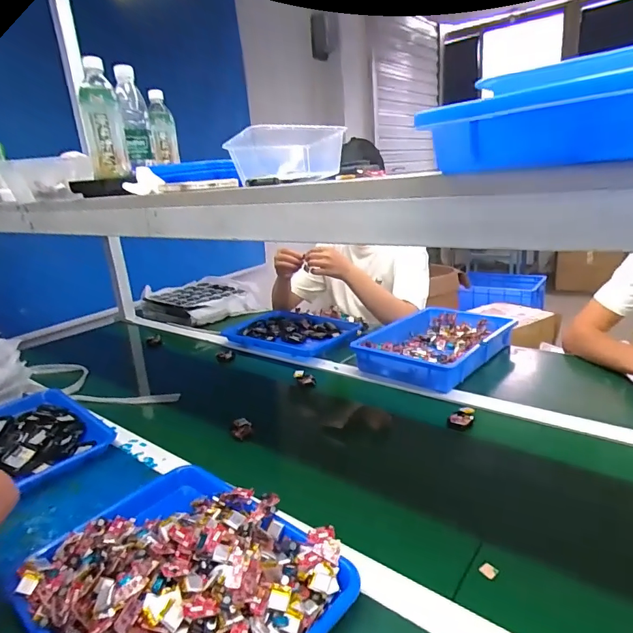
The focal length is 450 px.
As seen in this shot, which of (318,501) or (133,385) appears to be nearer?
(318,501)

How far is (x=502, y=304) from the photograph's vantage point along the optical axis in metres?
2.638

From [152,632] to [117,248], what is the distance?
119.4cm

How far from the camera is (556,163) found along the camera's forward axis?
284 millimetres

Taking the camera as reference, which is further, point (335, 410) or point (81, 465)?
point (335, 410)

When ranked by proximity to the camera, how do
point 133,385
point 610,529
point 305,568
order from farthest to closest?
1. point 133,385
2. point 610,529
3. point 305,568

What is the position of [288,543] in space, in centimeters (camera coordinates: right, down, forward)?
(-3.0, 24.8, 48.6)

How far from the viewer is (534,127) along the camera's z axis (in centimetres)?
28.1

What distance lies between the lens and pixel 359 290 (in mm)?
1103

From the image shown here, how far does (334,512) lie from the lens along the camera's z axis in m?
0.673

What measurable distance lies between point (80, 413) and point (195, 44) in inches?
63.58

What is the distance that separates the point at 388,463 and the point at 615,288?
2.335 feet

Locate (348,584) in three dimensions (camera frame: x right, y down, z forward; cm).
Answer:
(3.2, 26.8, 44.6)

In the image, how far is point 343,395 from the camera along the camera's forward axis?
123.6 centimetres

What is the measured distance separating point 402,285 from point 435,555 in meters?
0.705

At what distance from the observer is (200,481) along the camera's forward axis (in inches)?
24.97

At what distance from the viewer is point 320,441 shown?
1.230 m

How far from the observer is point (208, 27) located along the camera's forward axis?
186.5 centimetres

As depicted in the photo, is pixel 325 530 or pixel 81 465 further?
pixel 81 465

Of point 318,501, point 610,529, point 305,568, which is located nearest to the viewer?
point 305,568

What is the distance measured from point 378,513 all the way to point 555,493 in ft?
2.159

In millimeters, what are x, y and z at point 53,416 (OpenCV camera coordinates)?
(-479, 181, 810)

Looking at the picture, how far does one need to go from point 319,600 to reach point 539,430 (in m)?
0.501
